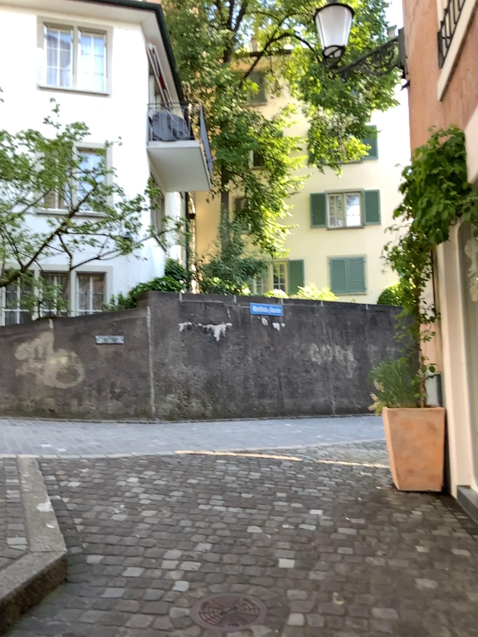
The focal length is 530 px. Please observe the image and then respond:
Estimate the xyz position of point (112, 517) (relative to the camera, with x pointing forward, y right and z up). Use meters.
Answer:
(3.14, -0.76, -1.19)

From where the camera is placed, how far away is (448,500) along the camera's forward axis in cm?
373

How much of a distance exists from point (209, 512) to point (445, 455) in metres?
1.92

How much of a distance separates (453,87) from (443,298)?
57.5 inches

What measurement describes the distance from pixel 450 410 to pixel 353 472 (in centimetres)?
101

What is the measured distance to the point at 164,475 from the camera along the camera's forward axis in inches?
158

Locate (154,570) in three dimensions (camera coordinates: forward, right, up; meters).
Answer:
(2.48, -0.40, -1.19)

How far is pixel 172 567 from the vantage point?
8.22ft

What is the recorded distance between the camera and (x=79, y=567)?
8.28 feet

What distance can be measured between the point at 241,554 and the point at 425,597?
880mm

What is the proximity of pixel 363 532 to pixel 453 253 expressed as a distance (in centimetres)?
201

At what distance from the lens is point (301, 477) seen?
13.5 feet

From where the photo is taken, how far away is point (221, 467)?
14.2ft

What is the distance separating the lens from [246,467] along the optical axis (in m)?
4.36

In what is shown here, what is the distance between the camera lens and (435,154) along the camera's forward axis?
3.24 meters

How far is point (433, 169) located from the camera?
3.25 m

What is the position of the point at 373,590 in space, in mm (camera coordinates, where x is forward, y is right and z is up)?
(2256, 568, -1164)
